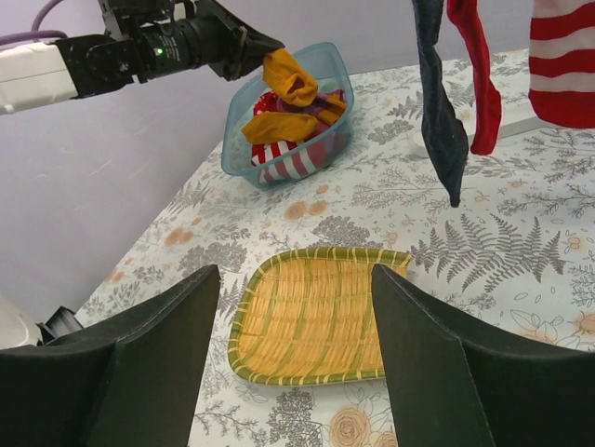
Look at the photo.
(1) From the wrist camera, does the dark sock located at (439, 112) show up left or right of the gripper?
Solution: right
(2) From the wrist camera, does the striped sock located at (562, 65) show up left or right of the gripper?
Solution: right
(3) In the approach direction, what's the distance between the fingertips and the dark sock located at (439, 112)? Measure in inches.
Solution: 4.5 inches
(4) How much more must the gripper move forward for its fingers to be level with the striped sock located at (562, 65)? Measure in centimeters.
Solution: 17.1 centimeters
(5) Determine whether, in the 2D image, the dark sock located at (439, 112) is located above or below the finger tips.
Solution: above
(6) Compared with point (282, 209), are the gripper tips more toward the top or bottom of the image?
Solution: bottom
